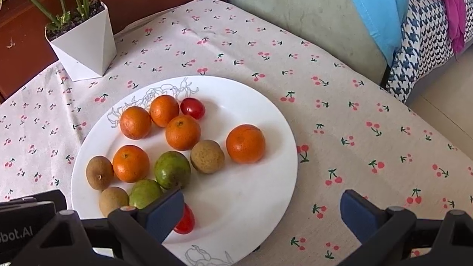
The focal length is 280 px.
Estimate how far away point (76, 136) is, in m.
0.260
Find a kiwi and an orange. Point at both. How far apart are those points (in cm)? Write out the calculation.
Kiwi: pixel (98, 172), depth ≈ 20.4 cm
Orange: pixel (245, 143), depth ≈ 21.7 cm
Gap in the image plane ≈ 12.5 cm
Depth gap = 21.7 − 20.4 = 1.3 cm
Total distance = √(gap in the image plane² + depth gap²) = √(12.5² + 1.3²) = 12.6 cm
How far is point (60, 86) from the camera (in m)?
0.327
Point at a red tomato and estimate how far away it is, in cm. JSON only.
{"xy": [191, 107], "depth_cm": 25.6}
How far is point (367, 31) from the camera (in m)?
0.313
